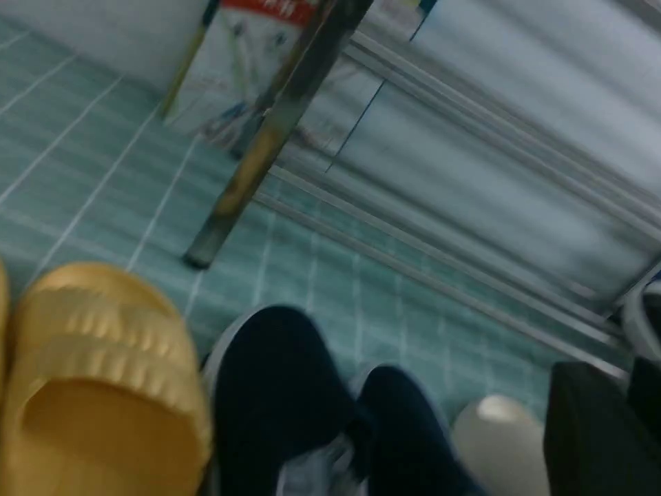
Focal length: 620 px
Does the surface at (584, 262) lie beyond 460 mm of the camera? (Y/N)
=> Y
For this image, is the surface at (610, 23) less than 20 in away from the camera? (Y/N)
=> N
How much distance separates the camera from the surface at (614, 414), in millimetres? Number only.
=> 93
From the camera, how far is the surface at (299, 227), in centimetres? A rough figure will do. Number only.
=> 63
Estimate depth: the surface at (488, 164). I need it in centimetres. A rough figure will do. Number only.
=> 74
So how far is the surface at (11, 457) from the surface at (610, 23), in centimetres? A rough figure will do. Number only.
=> 68
